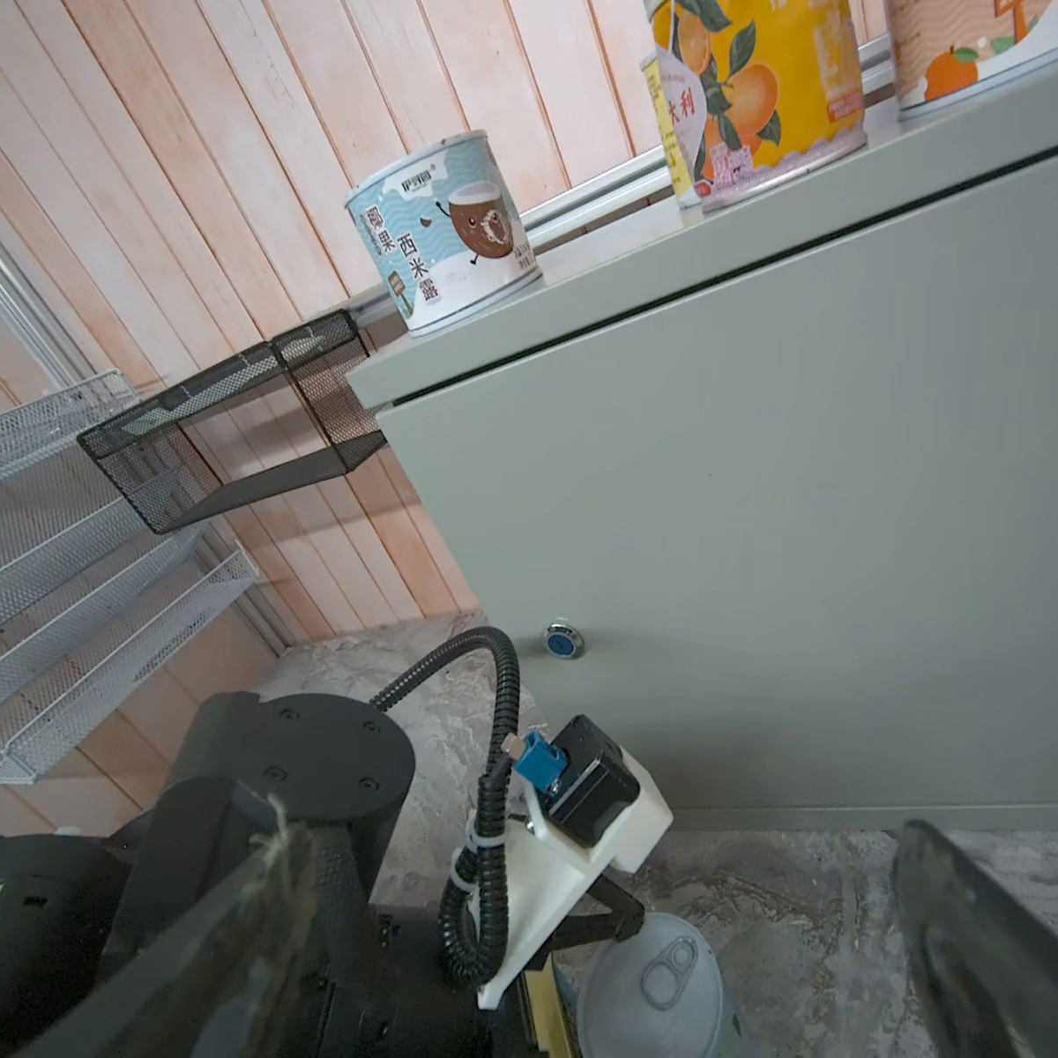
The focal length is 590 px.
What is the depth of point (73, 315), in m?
0.758
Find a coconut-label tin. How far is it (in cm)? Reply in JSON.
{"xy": [438, 218], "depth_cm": 25.7}
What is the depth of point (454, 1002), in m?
0.213
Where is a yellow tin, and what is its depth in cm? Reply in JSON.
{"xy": [761, 78], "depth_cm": 19.7}
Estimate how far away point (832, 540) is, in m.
0.276
